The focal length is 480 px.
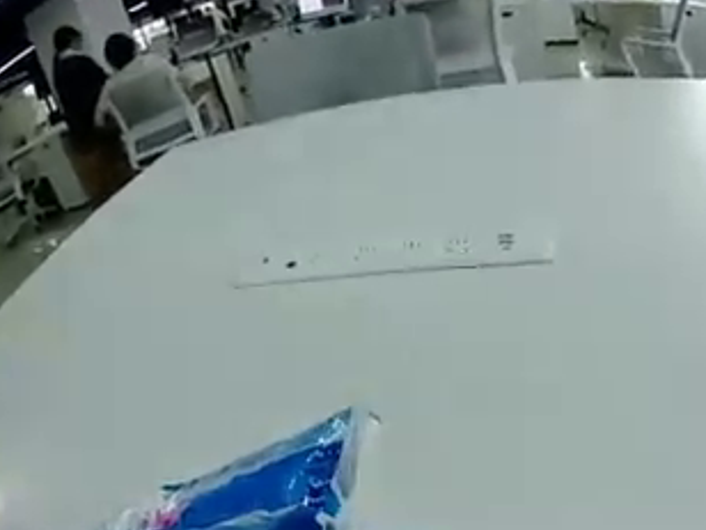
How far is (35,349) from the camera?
1.505ft

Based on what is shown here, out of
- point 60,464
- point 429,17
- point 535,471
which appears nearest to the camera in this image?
point 535,471

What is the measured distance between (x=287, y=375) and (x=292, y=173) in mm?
410

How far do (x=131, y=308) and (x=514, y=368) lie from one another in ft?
1.255

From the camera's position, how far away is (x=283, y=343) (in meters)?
0.362

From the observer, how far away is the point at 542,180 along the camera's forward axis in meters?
0.489

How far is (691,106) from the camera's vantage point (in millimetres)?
619

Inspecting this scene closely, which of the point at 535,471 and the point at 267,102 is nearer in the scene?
the point at 535,471

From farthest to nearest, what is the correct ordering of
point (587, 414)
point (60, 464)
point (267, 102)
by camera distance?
point (267, 102) → point (60, 464) → point (587, 414)

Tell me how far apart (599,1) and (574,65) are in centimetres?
128.2

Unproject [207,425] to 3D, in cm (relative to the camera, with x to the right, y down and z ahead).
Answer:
(-9.9, 10.8, 30.5)

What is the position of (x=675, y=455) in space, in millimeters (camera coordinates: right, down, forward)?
(174, 94, 202)

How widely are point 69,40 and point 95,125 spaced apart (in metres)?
0.774

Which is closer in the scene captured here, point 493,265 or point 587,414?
point 587,414

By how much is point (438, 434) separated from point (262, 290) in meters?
0.230

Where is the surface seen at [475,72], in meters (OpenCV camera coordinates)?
(0.537, -0.853, 1.962)

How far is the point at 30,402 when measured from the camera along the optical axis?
377mm

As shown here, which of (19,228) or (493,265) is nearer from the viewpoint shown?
(493,265)

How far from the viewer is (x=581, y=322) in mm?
304

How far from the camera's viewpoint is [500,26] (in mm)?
1874

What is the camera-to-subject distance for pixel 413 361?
12.29 inches

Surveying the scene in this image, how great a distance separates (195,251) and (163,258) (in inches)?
1.84

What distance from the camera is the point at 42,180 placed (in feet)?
12.156
